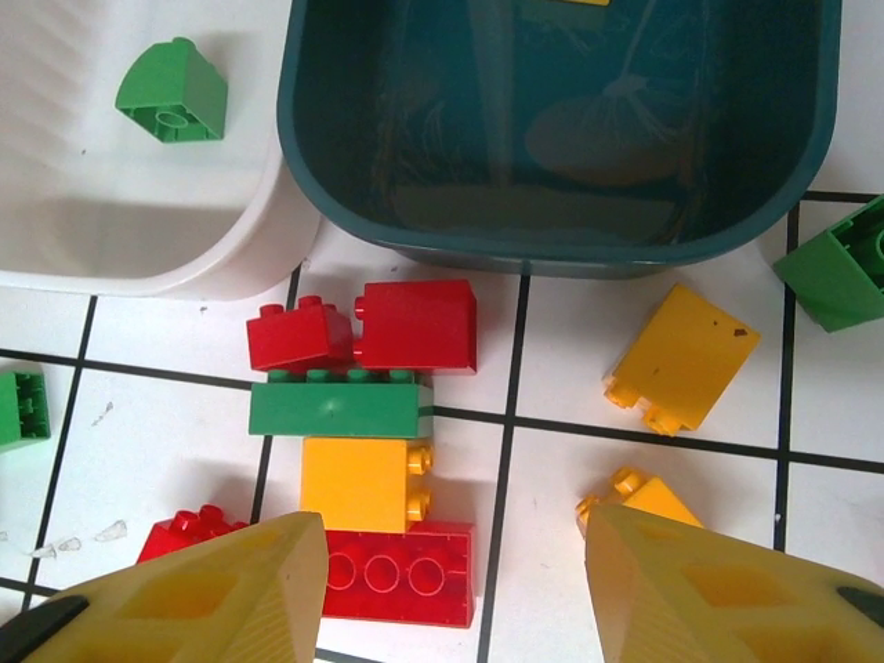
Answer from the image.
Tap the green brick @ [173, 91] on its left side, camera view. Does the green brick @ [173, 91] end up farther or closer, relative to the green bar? closer
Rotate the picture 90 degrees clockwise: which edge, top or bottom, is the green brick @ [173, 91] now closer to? top
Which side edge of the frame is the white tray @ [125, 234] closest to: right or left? left
